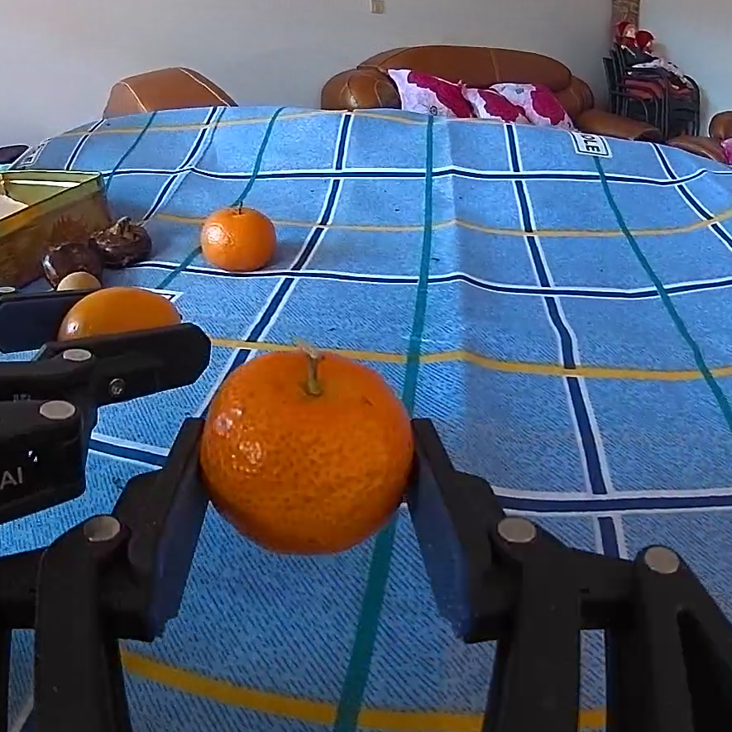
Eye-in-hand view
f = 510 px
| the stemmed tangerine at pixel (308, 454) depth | 3.5 inches |
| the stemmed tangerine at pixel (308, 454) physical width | 1.7 inches |
